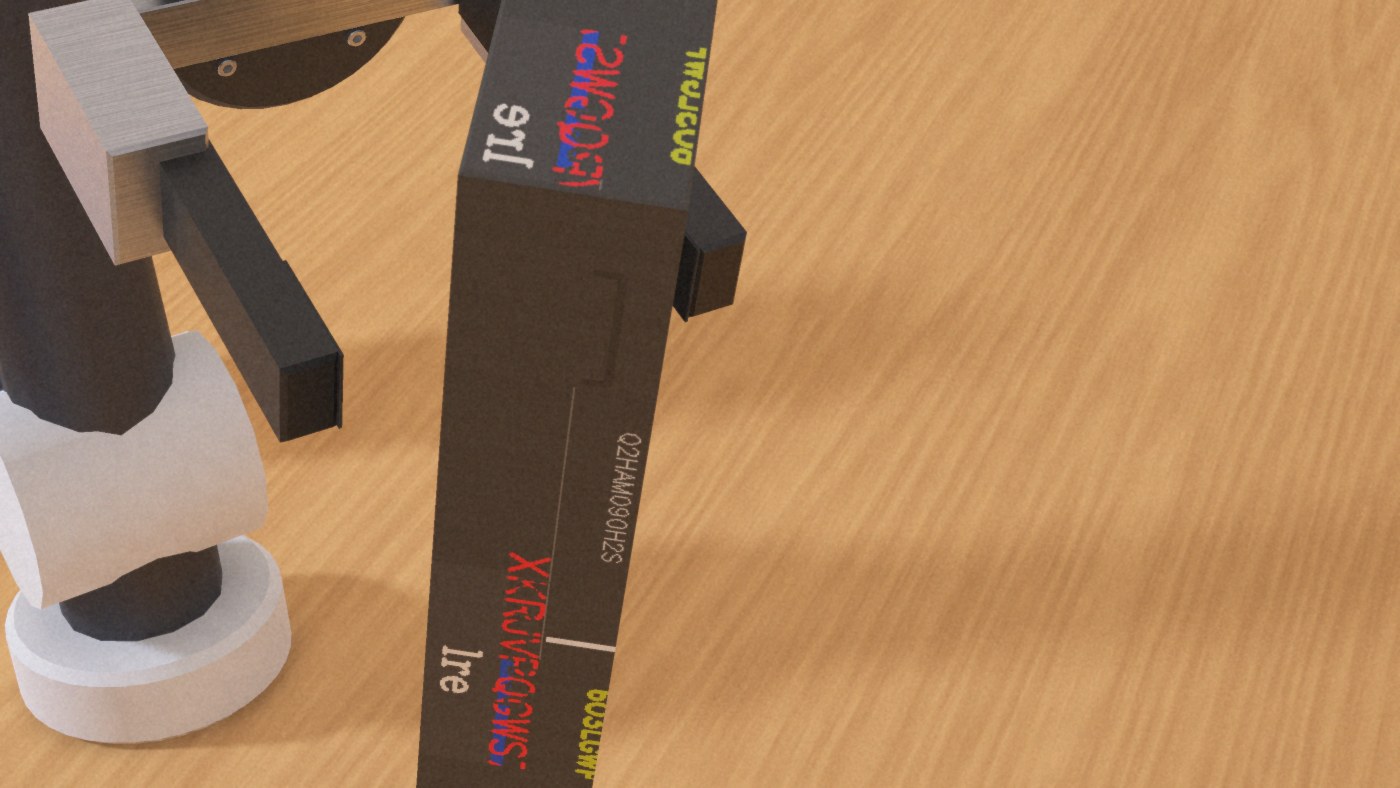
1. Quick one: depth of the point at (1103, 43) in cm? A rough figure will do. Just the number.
141
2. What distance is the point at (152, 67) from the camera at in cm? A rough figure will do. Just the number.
50
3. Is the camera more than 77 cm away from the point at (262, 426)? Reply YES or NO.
YES
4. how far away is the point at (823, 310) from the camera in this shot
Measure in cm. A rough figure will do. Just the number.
114
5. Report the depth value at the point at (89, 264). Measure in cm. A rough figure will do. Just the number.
81
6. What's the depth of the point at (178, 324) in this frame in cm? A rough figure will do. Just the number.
116
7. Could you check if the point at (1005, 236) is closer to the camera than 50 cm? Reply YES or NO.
NO
